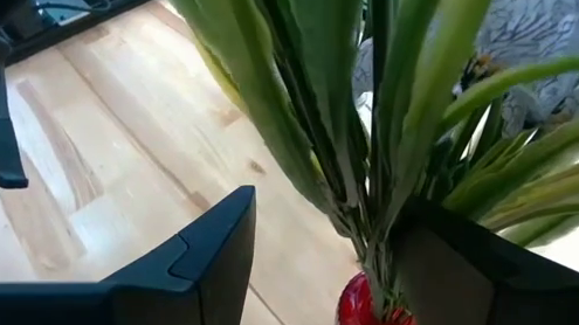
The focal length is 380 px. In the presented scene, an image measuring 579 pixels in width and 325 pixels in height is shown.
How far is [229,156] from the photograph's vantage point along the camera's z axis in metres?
0.411

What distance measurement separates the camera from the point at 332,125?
8.2 cm

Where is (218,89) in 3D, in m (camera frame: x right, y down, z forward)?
(-0.089, -0.091, 0.471)

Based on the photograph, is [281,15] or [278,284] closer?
[281,15]

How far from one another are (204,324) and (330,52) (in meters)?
0.052

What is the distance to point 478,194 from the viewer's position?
102 millimetres

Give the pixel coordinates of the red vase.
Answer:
[372, 319]

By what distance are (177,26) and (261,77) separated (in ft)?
1.754

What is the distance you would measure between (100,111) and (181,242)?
44.3 cm

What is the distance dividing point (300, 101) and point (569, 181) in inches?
3.06

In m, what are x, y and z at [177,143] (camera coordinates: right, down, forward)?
(-0.124, -0.022, 0.424)

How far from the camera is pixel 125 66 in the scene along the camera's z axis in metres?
0.503

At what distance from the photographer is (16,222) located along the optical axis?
1.230 feet

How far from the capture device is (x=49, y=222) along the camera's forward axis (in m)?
0.373

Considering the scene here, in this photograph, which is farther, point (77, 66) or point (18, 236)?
point (77, 66)

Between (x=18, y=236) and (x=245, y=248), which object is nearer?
(x=245, y=248)

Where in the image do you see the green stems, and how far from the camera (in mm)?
(366, 214), 98 mm

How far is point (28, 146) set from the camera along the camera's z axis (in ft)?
1.409

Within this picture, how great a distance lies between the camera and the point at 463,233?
76 millimetres
